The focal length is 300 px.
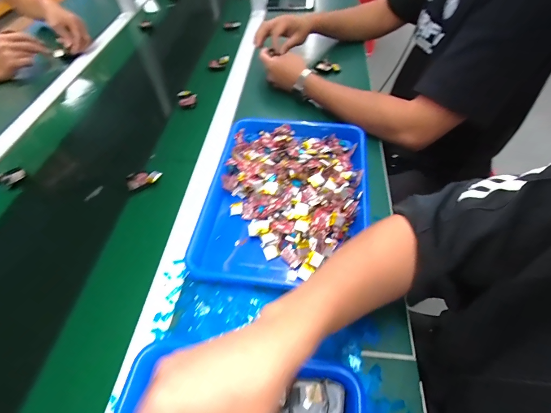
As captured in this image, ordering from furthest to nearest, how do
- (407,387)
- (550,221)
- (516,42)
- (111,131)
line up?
1. (111,131)
2. (516,42)
3. (407,387)
4. (550,221)

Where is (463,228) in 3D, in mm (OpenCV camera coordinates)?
(165, 19, 264)

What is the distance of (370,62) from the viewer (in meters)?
1.023

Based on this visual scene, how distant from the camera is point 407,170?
76.6cm

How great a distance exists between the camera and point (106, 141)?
1.131 metres

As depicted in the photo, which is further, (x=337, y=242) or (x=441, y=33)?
(x=441, y=33)

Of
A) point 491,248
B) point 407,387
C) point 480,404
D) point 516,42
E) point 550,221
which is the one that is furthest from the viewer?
point 516,42

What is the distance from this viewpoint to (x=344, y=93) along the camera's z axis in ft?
1.863

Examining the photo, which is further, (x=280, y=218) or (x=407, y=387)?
(x=280, y=218)

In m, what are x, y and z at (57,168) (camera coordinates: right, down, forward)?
(-0.734, -0.128, 1.026)

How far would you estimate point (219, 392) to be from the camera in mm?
191

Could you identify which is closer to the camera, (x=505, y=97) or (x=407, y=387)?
(x=407, y=387)

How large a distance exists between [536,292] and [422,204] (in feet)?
0.390

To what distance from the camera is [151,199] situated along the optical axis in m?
0.524

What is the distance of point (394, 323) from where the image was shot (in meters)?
0.371

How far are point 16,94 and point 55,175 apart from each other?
1.029 ft

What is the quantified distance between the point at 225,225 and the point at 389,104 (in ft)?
1.157

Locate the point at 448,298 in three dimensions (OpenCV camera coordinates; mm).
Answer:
(171, 91, 299)

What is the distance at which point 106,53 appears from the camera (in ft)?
3.299

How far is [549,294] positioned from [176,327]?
0.374m

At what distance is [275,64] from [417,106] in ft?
0.984

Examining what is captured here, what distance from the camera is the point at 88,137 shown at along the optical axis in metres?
1.086

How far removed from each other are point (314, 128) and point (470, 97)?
303 mm
